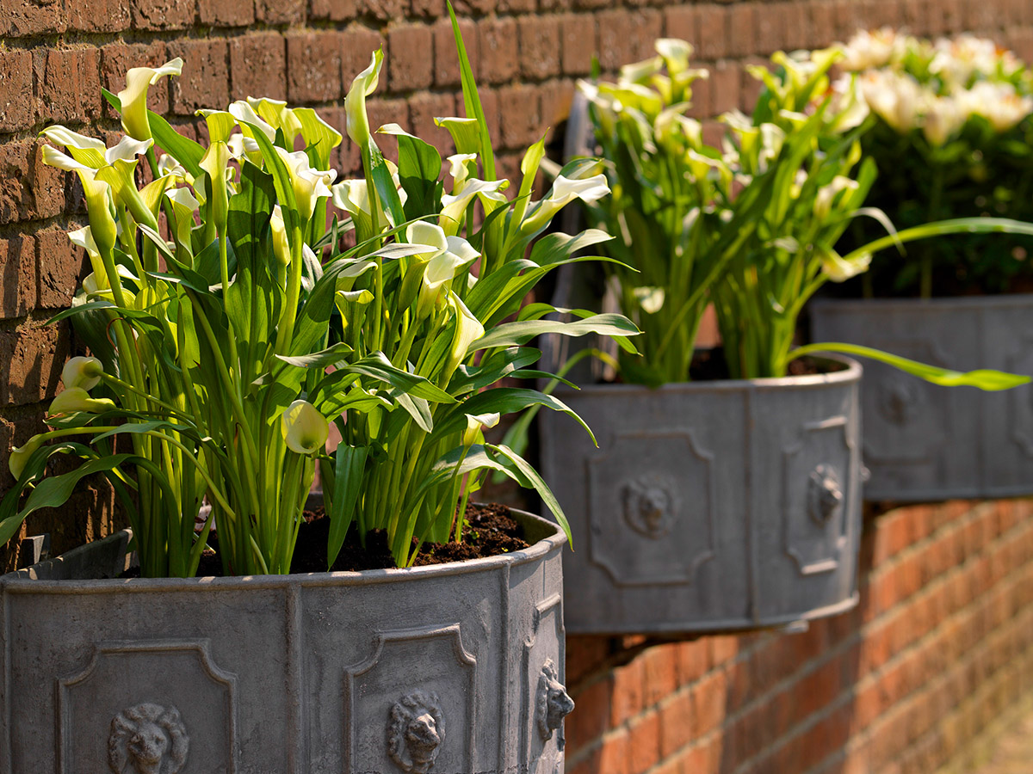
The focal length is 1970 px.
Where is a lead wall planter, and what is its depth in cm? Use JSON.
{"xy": [708, 504], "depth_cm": 238.9}
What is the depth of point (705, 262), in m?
2.365
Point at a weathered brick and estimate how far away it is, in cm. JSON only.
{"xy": [58, 268], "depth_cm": 186.2}
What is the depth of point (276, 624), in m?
1.650
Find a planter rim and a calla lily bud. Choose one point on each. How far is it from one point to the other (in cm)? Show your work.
Planter rim: pixel (732, 383), depth ≈ 237.4 cm
Calla lily bud: pixel (218, 181), depth ≈ 168.8 cm
Offset in the image plane ≈ 54.3 cm
Depth offset = 237.4 − 168.8 = 68.6 cm
Total distance = √(offset in the image plane² + depth offset²) = √(54.3² + 68.6²) = 87.5 cm
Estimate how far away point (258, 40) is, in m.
2.096
